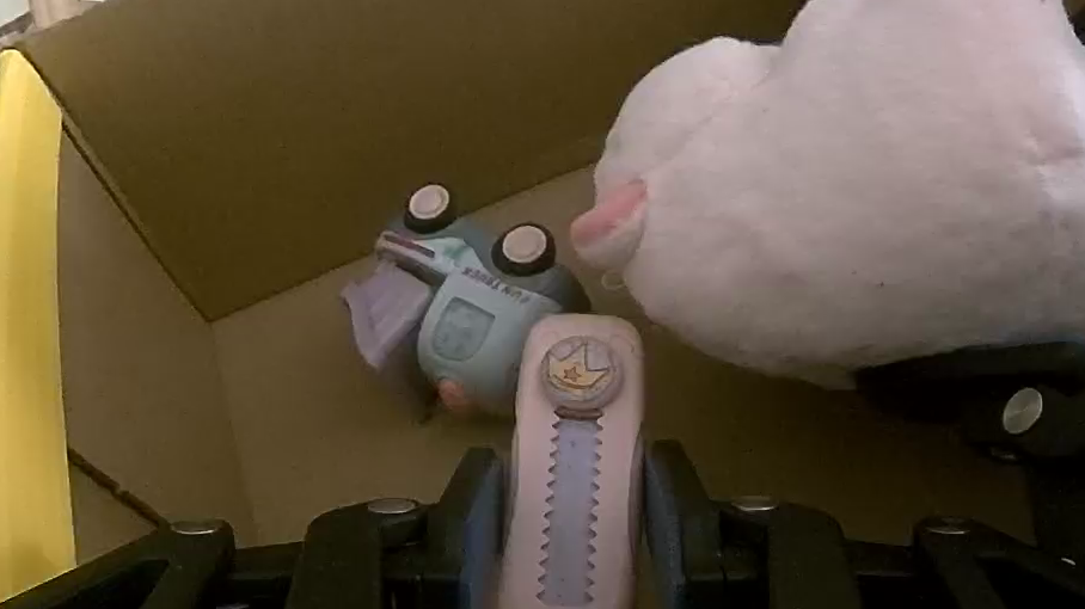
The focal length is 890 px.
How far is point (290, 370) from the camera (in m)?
0.247
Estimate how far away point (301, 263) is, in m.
0.254
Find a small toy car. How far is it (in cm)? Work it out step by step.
Location: (448, 302)
Edge pixels: (398, 386), (521, 223)
Size in the image = √((521 − 398)² + (386 − 223)²) = 204 px
Physical size ≈ 5.0 cm
Distance = focal length × physical size ÷ size in the image = 890 × 5.0 ÷ 204 = 21.8 cm
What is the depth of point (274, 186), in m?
0.230
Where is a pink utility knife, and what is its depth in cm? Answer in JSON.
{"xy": [568, 583], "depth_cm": 13.6}
